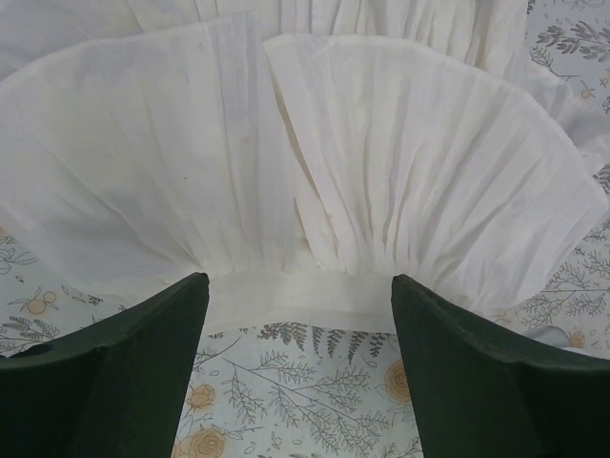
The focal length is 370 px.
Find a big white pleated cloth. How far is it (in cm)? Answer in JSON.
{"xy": [303, 169], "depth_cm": 26.0}
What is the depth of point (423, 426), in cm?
11.3
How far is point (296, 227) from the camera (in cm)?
26.2
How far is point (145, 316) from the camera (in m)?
0.10
